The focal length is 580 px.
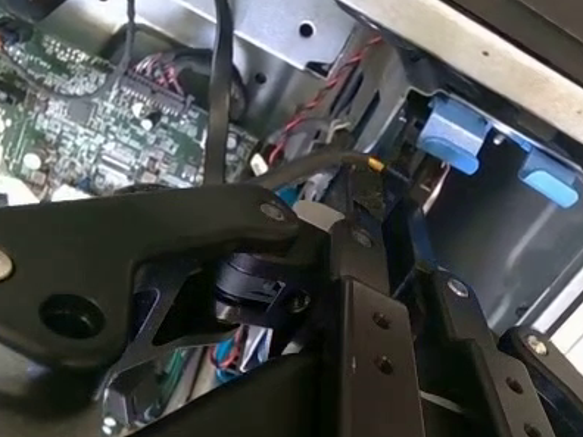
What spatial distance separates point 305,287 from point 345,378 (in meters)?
0.036

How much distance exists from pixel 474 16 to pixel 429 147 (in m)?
0.034

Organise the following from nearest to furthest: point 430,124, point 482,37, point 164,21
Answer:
point 482,37 < point 430,124 < point 164,21

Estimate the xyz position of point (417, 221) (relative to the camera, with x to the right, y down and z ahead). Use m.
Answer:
(0.032, 0.001, 0.145)

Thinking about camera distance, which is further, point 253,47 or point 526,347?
point 253,47

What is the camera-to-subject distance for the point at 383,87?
7.08 inches

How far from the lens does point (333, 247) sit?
4.38 inches

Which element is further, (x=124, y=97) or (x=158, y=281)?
(x=124, y=97)

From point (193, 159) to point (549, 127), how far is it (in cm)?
20.4

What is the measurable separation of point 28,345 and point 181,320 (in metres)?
0.045

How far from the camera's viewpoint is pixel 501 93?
131 millimetres

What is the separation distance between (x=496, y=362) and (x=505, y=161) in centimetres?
15.5

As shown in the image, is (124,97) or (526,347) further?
(124,97)

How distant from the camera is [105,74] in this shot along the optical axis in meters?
0.293

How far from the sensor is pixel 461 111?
0.488 feet

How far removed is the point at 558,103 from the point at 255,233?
0.080 meters

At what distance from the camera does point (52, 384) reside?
6.6 cm

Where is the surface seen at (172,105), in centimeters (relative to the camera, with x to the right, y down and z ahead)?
(-5.7, -5.5, 29.4)

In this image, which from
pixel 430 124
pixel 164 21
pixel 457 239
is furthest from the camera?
pixel 164 21

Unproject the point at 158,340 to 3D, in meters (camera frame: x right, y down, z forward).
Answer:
(-0.023, 0.022, 0.106)

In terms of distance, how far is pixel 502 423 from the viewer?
78 mm

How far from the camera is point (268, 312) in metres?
0.112

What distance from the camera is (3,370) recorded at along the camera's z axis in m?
0.066
